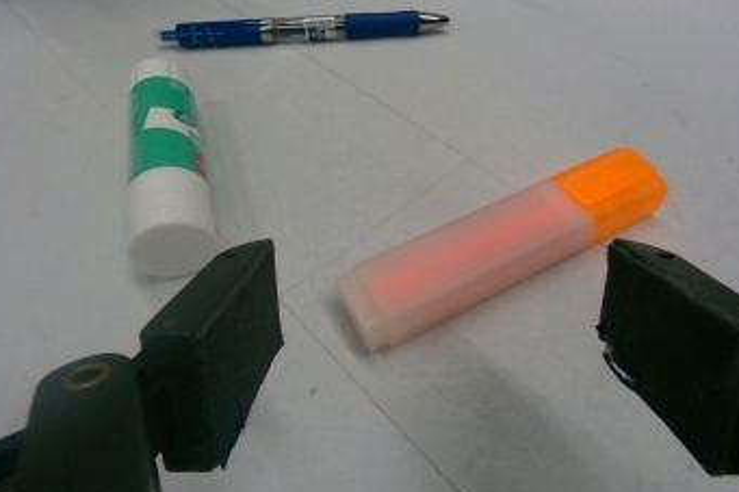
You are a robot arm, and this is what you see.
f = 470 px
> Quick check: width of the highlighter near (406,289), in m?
about 0.026 m
